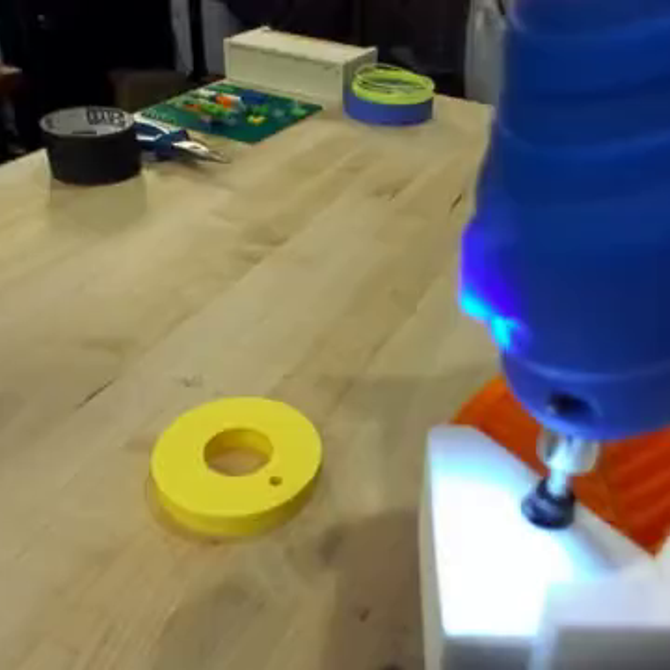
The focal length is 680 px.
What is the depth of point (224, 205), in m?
0.644
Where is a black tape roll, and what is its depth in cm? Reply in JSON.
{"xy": [92, 142], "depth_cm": 63.8}
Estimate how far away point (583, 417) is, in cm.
13.3
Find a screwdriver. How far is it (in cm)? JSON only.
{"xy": [644, 207], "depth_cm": 10.3}
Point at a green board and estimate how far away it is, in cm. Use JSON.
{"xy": [226, 112], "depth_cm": 83.3}
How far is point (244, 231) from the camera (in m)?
0.605
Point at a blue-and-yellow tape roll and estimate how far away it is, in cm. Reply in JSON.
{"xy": [388, 90], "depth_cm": 88.8}
